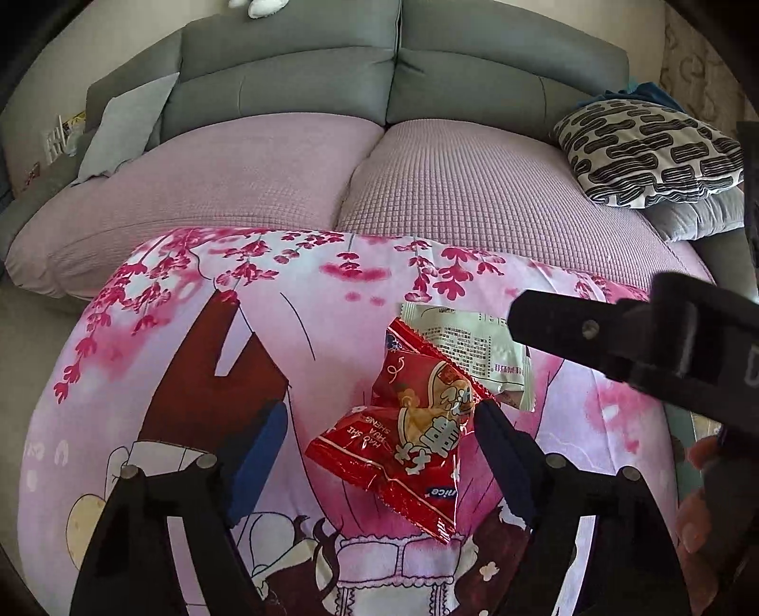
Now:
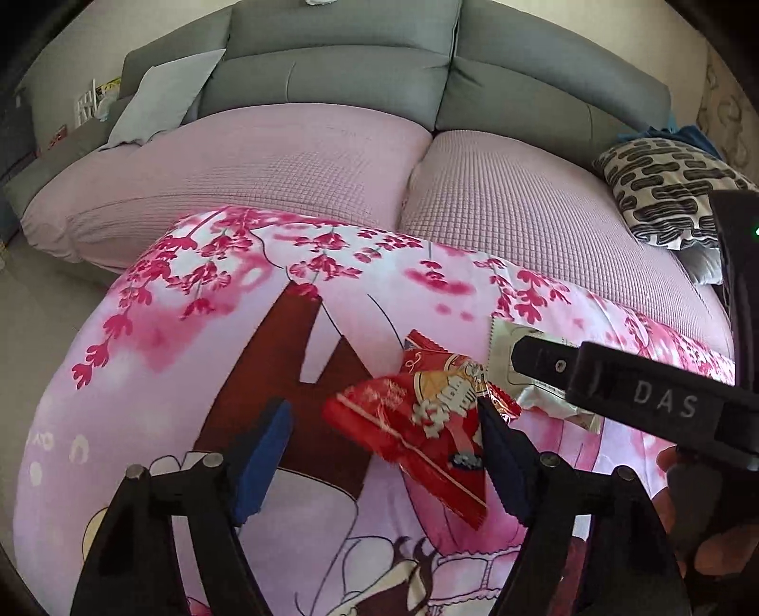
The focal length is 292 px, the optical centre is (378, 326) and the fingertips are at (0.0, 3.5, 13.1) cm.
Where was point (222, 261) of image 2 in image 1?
[165, 280]
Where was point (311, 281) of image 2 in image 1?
[233, 288]
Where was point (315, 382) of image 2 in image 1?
[226, 374]
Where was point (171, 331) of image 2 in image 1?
[124, 346]
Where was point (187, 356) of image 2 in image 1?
[135, 366]
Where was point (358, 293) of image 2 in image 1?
[272, 292]
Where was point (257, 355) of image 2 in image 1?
[184, 358]
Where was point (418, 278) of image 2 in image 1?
[333, 271]
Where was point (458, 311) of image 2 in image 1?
[369, 296]
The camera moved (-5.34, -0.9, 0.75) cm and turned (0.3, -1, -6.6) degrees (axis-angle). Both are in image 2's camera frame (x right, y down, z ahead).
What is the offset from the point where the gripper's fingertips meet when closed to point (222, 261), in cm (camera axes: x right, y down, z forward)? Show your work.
In image 1: (165, 280)
Lens distortion: too large to triangulate
Estimated depth: about 18.9 cm
Right of the camera: about -11.4 cm
Down from the camera: about -4.8 cm
Offset = (right, down, depth) - fingertips = (-11.4, -4.8, 18.9) - (0.0, 3.5, 13.1) = (-11.4, -8.3, 5.8) cm
Would the fingertips close on that exact spot? no
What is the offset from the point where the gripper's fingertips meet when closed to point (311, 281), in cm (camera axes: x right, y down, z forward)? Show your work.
In image 1: (233, 288)
Lens distortion: too large to triangulate
Estimated depth: about 18.5 cm
Right of the camera = (x - centre x) * depth / focal length = (311 - 378) * 18.5 / 292 = -4.2 cm
Down from the camera = (y - centre y) * depth / focal length = (281 - 326) * 18.5 / 292 = -2.9 cm
Offset = (right, down, depth) - fingertips = (-4.2, -2.9, 18.5) - (0.0, 3.5, 13.1) = (-4.2, -6.4, 5.4) cm
Would the fingertips close on that exact spot? no
